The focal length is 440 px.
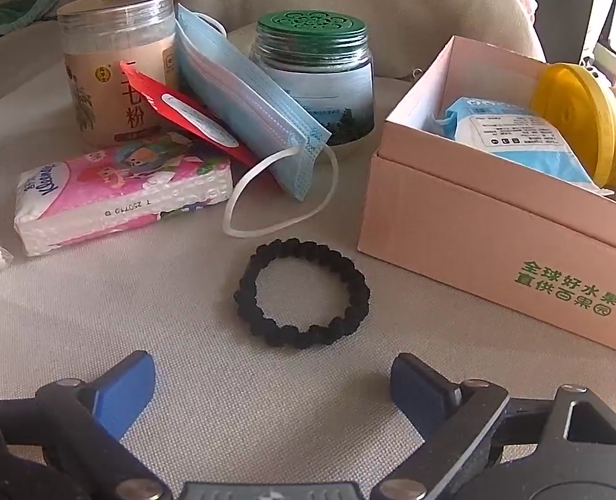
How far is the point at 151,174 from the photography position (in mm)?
208

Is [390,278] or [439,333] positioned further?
[390,278]

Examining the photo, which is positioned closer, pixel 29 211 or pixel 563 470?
pixel 563 470

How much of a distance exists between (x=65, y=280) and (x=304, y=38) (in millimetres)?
174

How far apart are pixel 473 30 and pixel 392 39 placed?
2.92 inches

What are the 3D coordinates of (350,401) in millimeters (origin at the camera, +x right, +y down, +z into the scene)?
(16, 54, 152)

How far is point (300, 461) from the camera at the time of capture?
0.134 meters

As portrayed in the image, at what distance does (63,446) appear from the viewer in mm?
64

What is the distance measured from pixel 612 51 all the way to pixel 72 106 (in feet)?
11.047

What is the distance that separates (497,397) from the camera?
8.6cm

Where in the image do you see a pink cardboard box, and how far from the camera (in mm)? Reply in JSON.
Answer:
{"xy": [534, 258], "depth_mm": 167}

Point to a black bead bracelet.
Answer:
(301,293)

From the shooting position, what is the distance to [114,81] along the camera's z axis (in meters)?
0.228

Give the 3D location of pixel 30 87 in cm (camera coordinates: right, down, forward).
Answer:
(-28.6, -17.2, 37.8)

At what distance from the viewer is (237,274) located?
19.6cm

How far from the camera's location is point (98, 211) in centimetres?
19.6

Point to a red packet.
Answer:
(176, 107)

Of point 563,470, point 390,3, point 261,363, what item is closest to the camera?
point 563,470

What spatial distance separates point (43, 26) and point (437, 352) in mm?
1106

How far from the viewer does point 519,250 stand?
169 mm
